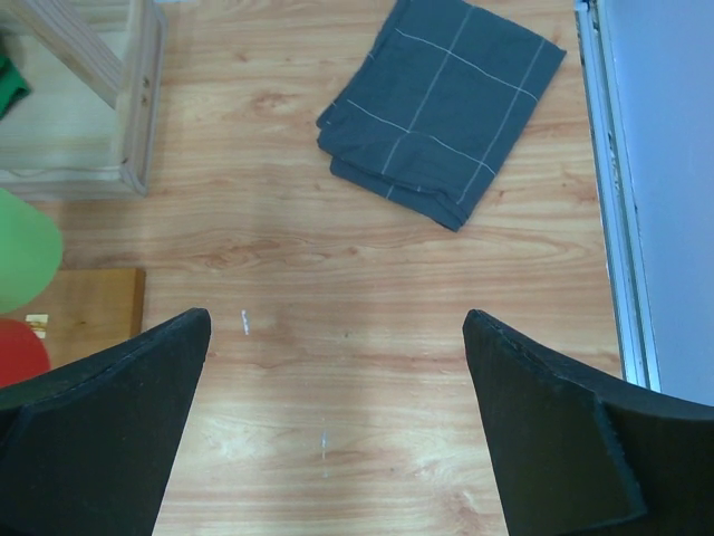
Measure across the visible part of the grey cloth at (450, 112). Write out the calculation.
Actual span: about 18.2 cm
Endpoints: (364, 63), (511, 147)
Apparent span = sqrt((511 - 364)^2 + (147 - 63)^2) = 169 px
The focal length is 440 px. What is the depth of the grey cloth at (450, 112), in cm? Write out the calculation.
Depth = focal length * actual span / apparent span = 440 * 18.2 / 169 = 47.4 cm
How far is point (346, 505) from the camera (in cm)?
41.2
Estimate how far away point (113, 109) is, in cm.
51.8
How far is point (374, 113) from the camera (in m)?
0.464
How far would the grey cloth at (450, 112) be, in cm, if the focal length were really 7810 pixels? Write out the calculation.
Depth = focal length * actual span / apparent span = 7810 * 18.2 / 169 = 841.1 cm
